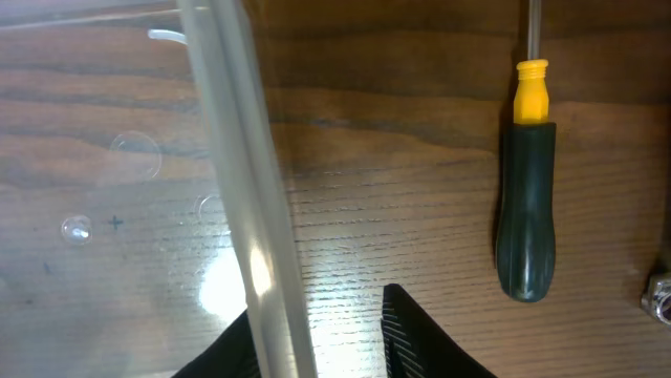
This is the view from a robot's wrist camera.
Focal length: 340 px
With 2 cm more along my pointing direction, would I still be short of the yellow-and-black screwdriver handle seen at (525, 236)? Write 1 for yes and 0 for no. 1
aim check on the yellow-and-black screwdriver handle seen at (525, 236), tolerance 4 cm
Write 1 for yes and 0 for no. 0
